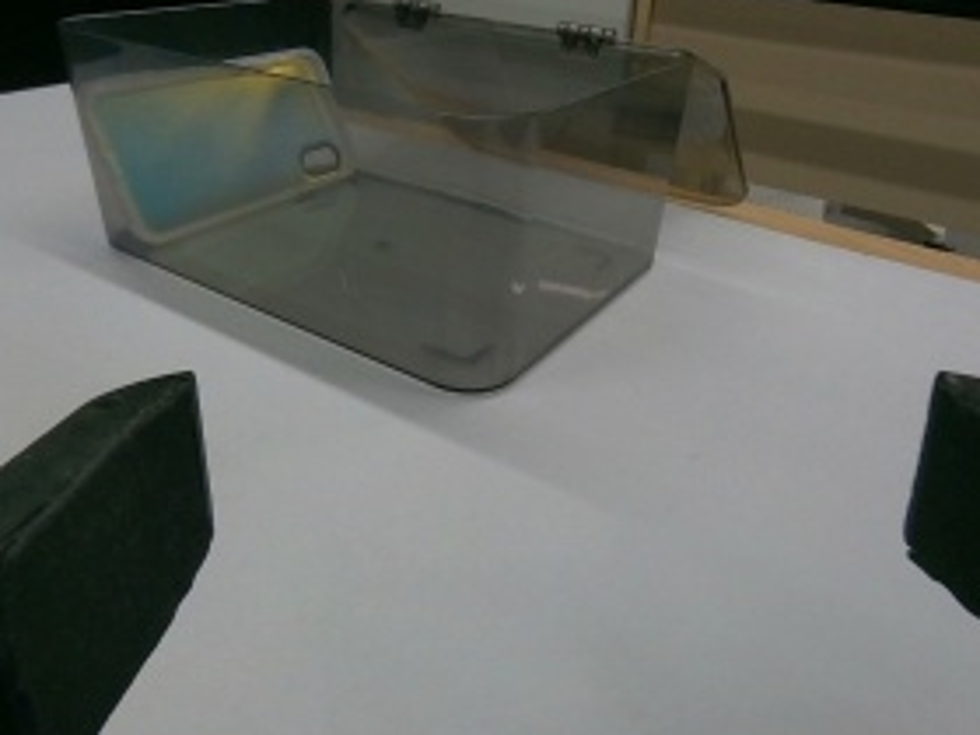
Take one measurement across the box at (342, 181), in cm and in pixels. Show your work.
True size ≈ 25.2 cm
Endpoints: (89, 143), (656, 229)
Size in pixels = √((656 − 89)² + (229 − 143)²) = 573 px
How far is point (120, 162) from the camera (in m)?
0.323
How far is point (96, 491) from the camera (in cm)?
6.9
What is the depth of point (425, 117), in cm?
22.5
